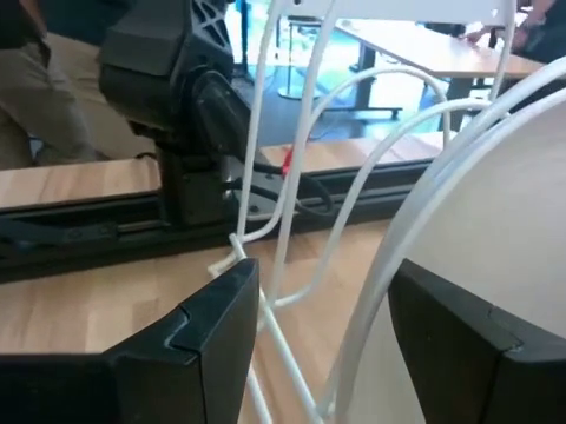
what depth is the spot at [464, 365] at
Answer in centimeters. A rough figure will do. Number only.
7
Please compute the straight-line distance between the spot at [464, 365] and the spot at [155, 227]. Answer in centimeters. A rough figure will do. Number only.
27
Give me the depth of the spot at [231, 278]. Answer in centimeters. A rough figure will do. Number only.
9
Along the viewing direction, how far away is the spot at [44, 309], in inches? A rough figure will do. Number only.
10
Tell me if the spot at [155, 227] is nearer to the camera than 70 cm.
Yep
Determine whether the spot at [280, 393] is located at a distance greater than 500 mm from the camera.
Nope
